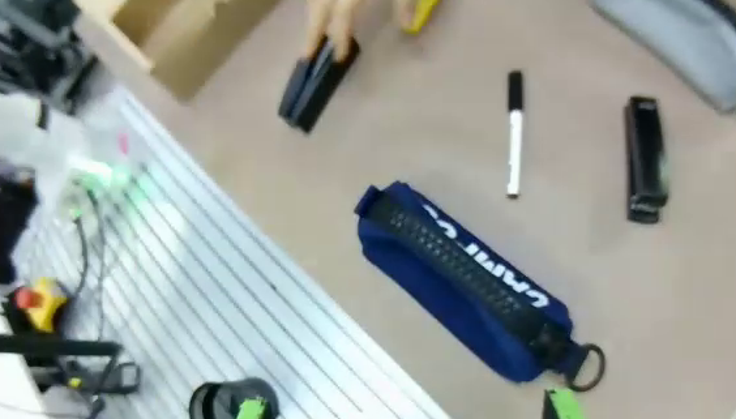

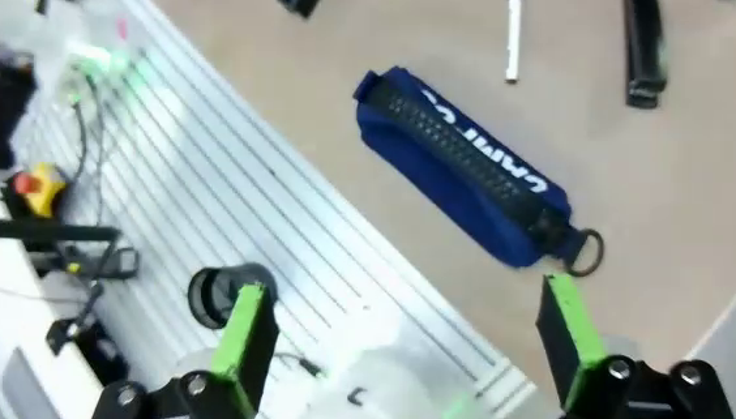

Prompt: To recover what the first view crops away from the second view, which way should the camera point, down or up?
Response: down

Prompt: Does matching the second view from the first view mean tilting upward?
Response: no

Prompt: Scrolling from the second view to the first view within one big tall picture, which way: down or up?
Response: up

